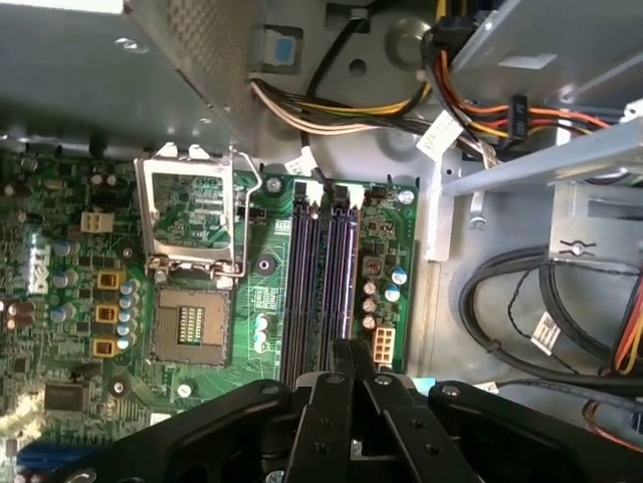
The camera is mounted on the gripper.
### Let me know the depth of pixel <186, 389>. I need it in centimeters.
21.7 centimeters.

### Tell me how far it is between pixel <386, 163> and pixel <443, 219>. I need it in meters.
0.045 meters.

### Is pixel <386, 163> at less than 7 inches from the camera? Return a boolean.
False

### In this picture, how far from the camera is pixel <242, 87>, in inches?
7.1 inches.

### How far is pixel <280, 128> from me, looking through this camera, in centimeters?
22.2 centimeters.

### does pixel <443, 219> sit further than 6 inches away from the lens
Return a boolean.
True

